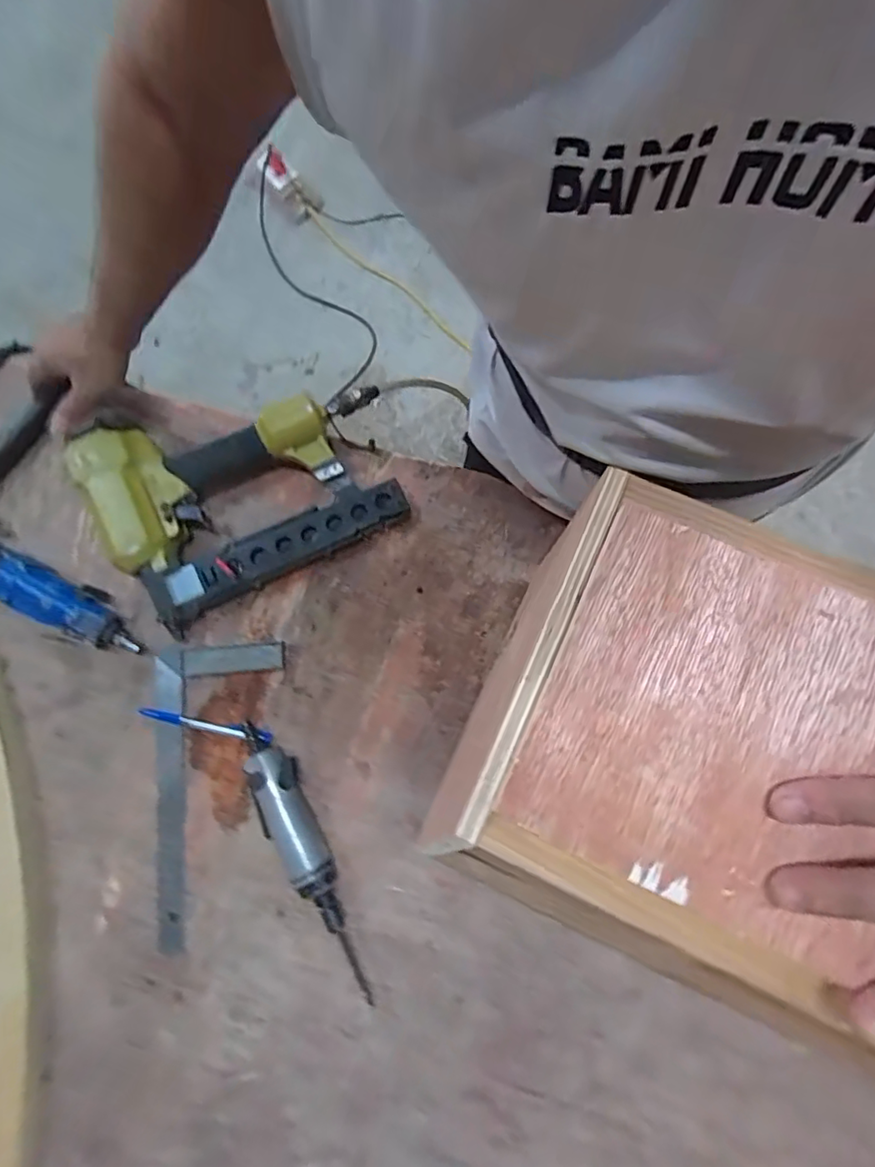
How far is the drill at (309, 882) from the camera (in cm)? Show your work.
Endpoints: (261, 731), (370, 1005)
Actual span ~ 28.4 cm
Span in the image = sqrt((370 - 261)**2 + (1005 - 731)**2) = 295 px
Focal length ~ 550 px
Distance from the camera = focal length * actual span / span in the image = 550 * 28.4 / 295 = 52.9 cm
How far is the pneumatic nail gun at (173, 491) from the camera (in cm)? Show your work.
Endpoints: (99, 537), (331, 413)
Actual span ~ 28.1 cm
Span in the image = sqrt((331 - 99)**2 + (537 - 413)**2) = 263 px
Distance from the camera = focal length * actual span / span in the image = 550 * 28.1 / 263 = 58.8 cm
